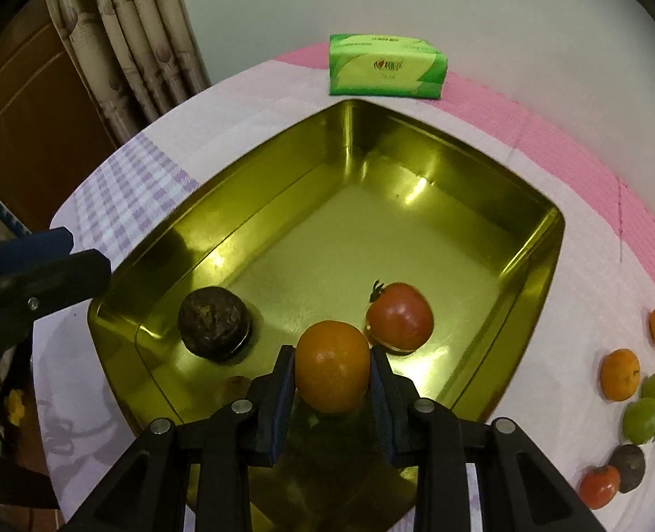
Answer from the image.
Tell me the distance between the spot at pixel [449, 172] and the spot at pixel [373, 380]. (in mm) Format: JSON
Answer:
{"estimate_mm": 148}
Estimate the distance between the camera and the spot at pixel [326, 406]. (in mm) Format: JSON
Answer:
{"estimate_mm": 101}
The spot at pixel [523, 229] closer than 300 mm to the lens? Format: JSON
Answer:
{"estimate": true}
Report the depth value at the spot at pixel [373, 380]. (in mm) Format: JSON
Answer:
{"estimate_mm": 100}
